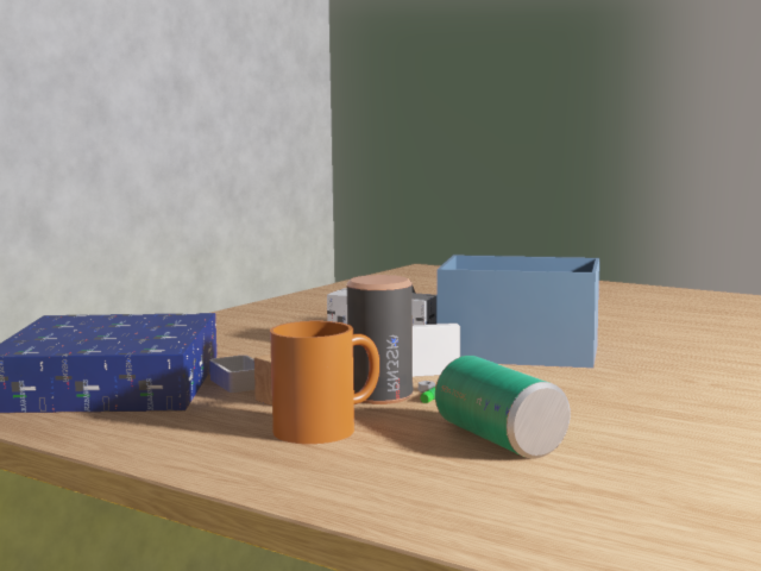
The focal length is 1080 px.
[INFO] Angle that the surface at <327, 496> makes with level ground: 0°
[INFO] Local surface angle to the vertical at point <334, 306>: 0°
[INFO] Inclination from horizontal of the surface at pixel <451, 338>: 90°
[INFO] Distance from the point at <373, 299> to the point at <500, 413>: 8 inches
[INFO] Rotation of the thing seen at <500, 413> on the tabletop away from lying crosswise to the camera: 61°
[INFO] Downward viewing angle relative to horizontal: 10°
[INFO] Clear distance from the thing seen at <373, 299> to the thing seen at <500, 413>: 3 inches
